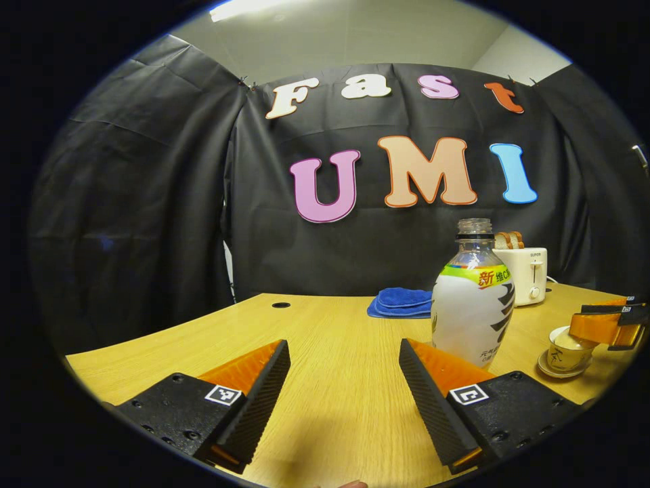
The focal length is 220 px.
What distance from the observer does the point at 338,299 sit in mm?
681

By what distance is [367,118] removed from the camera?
2.473 feet

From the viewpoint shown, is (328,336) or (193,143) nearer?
(328,336)

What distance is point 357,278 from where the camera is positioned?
762mm

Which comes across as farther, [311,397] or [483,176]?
[483,176]

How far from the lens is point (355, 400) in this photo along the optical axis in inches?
7.14

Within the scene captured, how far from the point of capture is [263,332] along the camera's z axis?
0.404 metres

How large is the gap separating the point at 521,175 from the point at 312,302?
99.1cm

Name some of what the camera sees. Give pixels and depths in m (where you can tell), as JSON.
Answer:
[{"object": "wooden table", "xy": [332, 380], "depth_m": 0.229}, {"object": "water bottle", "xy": [472, 305]}, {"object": "teacup", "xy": [568, 351]}]

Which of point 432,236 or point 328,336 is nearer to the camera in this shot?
point 328,336

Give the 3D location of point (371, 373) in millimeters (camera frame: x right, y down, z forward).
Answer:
(57, 197, 237)

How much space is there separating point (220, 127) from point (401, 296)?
1.132 metres

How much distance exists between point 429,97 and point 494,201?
60.9 cm

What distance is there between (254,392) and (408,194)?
771 mm

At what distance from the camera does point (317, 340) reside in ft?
1.201

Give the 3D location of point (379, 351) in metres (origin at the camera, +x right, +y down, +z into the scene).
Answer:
(0.084, 0.197, 0.302)

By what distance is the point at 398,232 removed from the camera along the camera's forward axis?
733 millimetres

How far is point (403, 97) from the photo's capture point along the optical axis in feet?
2.336
